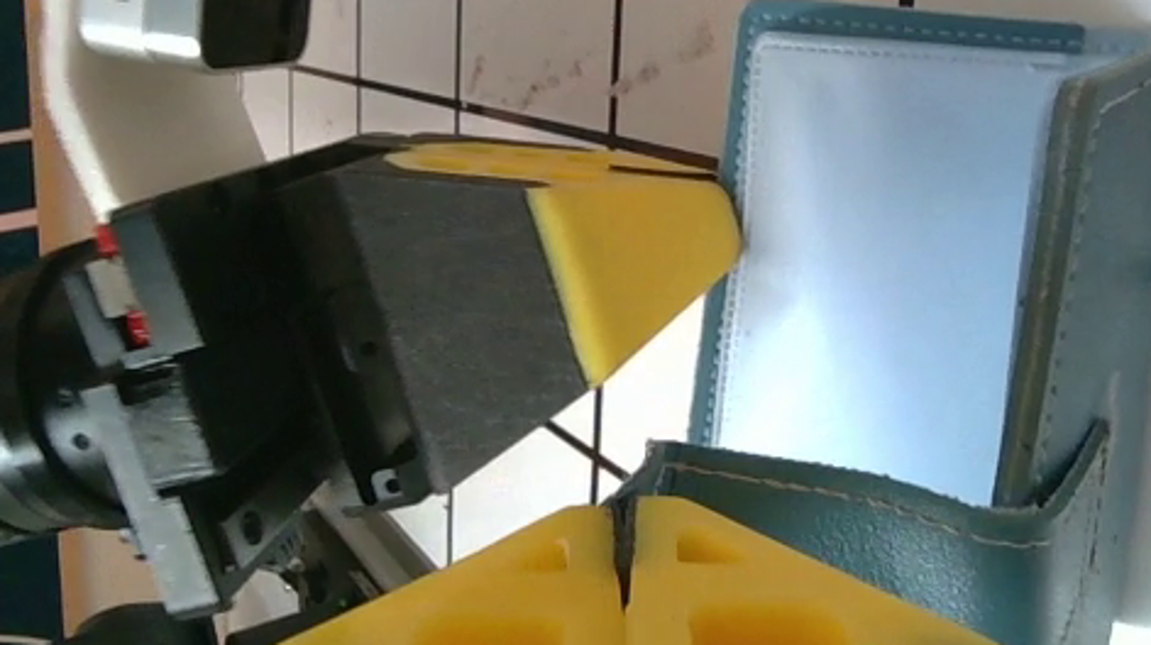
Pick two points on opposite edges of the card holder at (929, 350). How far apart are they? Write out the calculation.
True size ~ 7.2 cm
Edge pixels: (721, 286), (1146, 391)
Size in the image = sqrt((1146 - 721)**2 + (391 - 286)**2) = 438 px
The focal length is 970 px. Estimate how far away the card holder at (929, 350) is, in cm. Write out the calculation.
Depth = focal length * true size / size in the image = 970 * 7.2 / 438 = 15.9 cm
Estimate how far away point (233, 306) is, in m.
0.16
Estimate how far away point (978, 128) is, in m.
0.15
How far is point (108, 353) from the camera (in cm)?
15.3
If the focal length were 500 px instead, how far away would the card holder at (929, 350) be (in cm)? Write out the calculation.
Depth = focal length * true size / size in the image = 500 * 7.2 / 438 = 8.2 cm
